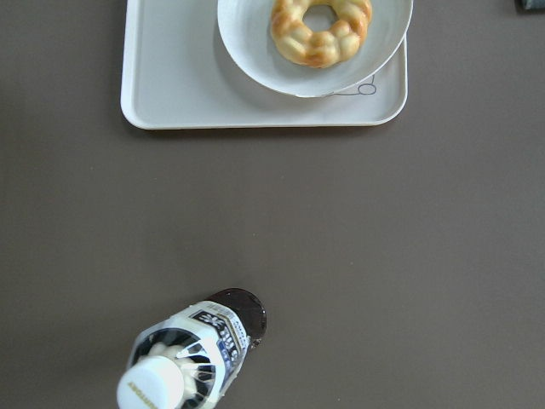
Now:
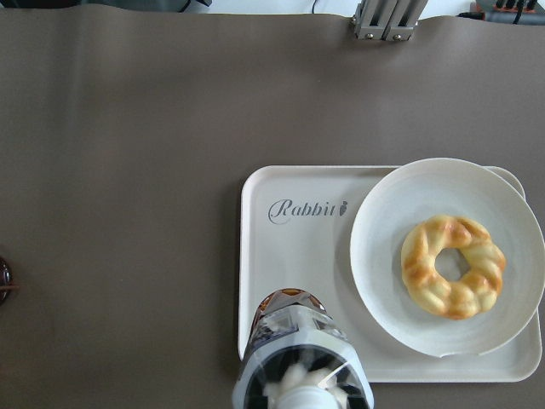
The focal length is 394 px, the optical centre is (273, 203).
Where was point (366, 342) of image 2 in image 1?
[239, 98]
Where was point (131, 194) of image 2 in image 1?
out of view
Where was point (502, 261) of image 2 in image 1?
[367, 6]
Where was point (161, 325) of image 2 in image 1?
[57, 94]
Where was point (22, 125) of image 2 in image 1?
out of view
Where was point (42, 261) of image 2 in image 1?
out of view
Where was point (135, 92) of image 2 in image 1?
out of view
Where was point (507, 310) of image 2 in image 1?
[375, 59]
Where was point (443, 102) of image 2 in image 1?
out of view
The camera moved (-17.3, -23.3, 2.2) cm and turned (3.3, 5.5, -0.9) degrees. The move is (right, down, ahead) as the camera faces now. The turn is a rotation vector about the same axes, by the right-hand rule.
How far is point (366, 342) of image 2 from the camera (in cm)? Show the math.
Match in image 1: (239, 98)
Lens distortion: small
Corrected for the turn = (239, 98) rotated by (-3.3, -5.5, 0.9) degrees = (203, 120)
Disparity in y = 120 - 342 = -222 px
Pixels from centre = 120 - 203 = -83 px
Depth = (focal length · move down - pixels from centre · move ahead) / disparity = (394 · (-23.3) - (-83) · 2.2) / (-222) = (-9180.2 - (-182.6)) / (-222) = -8997.6 / (-222) = 40.5 cm
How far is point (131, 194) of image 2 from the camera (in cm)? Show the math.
Match in image 1: out of view, so can't triangulate
Depth ≈ 44.0 cm
